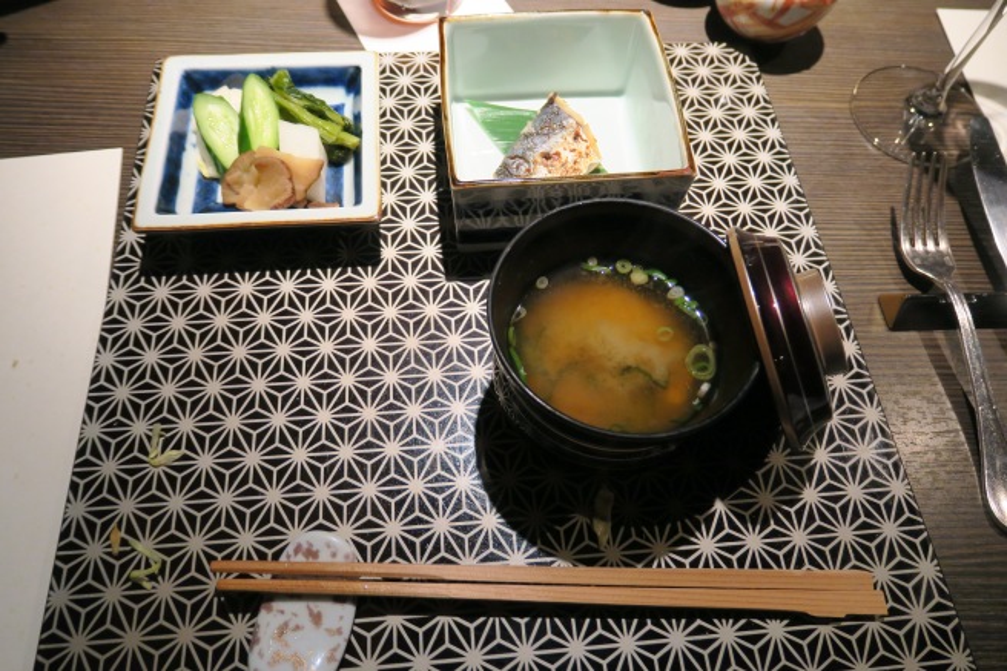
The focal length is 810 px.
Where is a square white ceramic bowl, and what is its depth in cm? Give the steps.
Location: (590, 83)
Edges: (442, 123), (676, 95)
Size in pixels = √((676 - 442)² + (123 - 95)²) = 236 px
Physical size ≈ 10.7 cm
Depth = focal length × physical size / size in pixels = 810 × 10.7 / 236 = 36.7 cm
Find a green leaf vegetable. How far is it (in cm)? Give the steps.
Location: (316, 117)
Edges: (270, 77), (353, 151)
Size in pixels = √((353 - 270)² + (151 - 77)²) = 111 px
Physical size ≈ 4.9 cm
Depth = focal length × physical size / size in pixels = 810 × 4.9 / 111 = 35.8 cm
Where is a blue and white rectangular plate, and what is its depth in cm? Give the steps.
Location: (181, 149)
Edges: (145, 168), (375, 115)
Size in pixels = √((375 - 145)² + (168 - 115)²) = 236 px
Physical size ≈ 10.2 cm
Depth = focal length × physical size / size in pixels = 810 × 10.2 / 236 = 35.0 cm
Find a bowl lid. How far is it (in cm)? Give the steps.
Location: (789, 330)
Edges: (760, 235), (818, 427)
Size in pixels = √((818 - 760)² + (427 - 235)²) = 201 px
Physical size ≈ 6.5 cm
Depth = focal length × physical size / size in pixels = 810 × 6.5 / 201 = 26.2 cm
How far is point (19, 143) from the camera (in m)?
0.367
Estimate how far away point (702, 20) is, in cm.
41.8
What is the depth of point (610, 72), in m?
0.382
